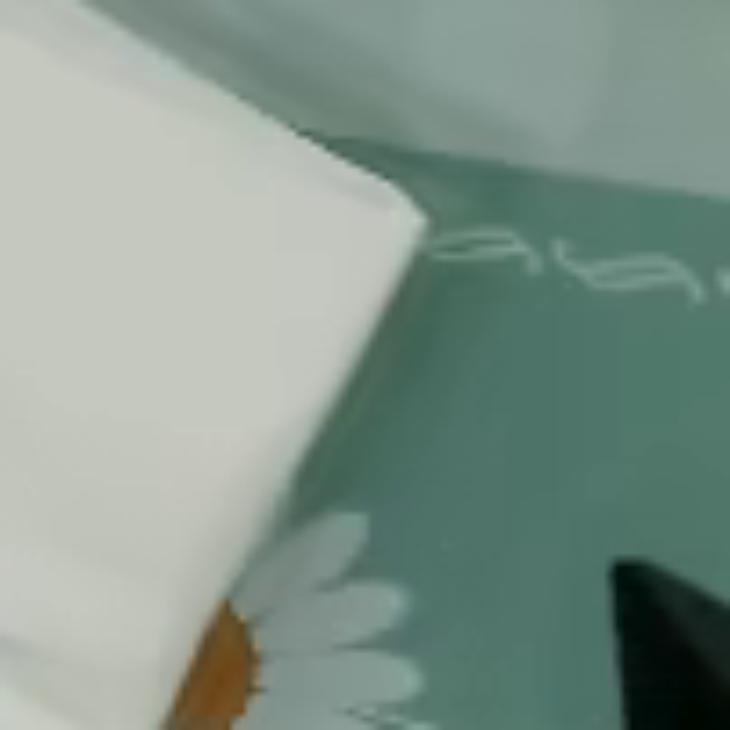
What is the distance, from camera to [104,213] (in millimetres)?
402

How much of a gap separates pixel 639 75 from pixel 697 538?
10.2cm

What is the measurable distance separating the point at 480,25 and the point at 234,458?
0.12 meters

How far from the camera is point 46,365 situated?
416 millimetres

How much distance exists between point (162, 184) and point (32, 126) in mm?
38

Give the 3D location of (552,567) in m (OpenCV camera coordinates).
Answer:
(0.043, 0.046, 0.383)

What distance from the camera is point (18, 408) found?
421 millimetres

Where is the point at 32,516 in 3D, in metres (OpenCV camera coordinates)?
(-0.086, 0.039, 0.426)

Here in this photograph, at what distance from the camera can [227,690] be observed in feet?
1.36

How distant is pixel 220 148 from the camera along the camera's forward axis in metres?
0.39

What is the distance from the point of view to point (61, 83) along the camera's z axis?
39.9 cm

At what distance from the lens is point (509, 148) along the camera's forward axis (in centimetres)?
37.4

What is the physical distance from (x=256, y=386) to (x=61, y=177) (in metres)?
0.07

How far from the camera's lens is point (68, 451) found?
16.48 inches

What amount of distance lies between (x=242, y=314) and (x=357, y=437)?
0.04 metres

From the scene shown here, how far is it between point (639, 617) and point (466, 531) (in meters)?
0.20

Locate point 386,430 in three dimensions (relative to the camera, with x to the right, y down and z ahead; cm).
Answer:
(0.5, 1.5, 39.2)

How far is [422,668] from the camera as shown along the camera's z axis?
15.64 inches
